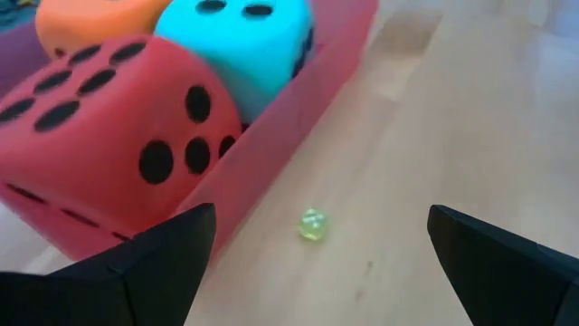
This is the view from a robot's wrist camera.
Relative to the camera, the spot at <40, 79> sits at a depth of 12cm.
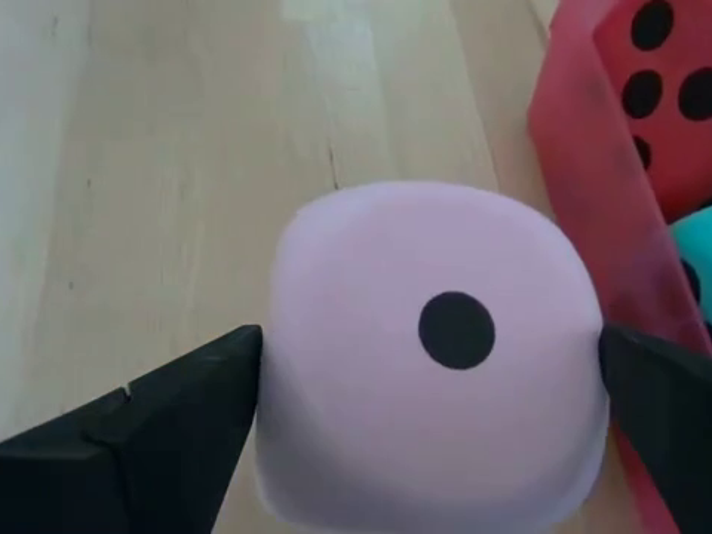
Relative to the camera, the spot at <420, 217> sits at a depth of 11cm.
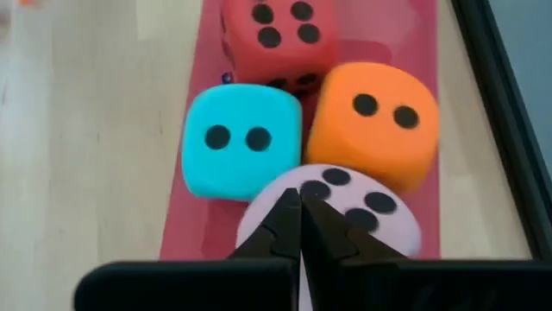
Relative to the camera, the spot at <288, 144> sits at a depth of 15cm.
